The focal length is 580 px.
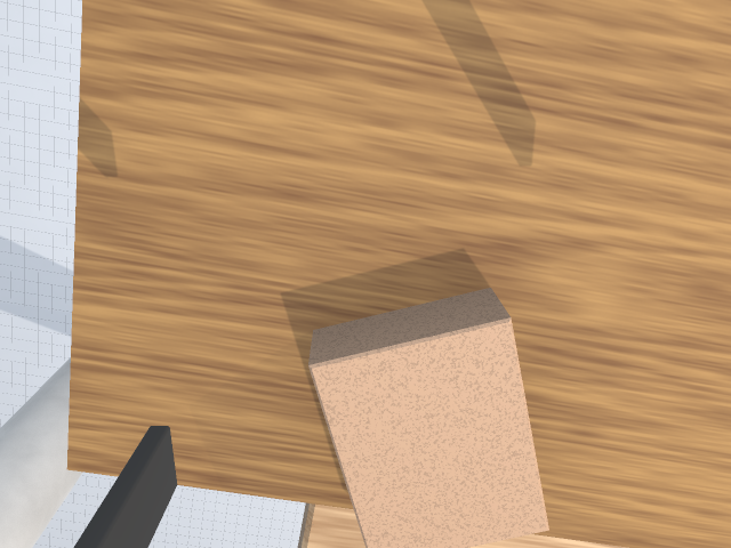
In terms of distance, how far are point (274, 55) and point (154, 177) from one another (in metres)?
0.05

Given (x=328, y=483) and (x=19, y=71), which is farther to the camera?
(x=19, y=71)

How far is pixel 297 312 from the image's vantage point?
180 millimetres

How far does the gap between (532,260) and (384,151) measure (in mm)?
57

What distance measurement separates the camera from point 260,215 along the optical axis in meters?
0.17

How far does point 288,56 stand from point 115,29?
0.150ft

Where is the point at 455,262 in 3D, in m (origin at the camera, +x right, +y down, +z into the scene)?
(0.027, -0.004, 0.176)

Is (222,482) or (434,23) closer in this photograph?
(434,23)

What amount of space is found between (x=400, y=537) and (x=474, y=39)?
0.15 metres

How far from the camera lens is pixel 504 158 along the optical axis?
0.17 metres

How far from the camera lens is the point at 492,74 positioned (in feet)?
0.52

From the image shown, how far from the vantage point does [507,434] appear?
167mm

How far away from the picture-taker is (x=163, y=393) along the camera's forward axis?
0.19m

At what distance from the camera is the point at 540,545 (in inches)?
8.44

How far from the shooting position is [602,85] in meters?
0.16

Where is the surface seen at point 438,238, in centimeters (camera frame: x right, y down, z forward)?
(2.2, -1.1, 17.4)

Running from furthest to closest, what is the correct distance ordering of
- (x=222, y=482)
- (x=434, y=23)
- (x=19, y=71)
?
(x=19, y=71) → (x=222, y=482) → (x=434, y=23)
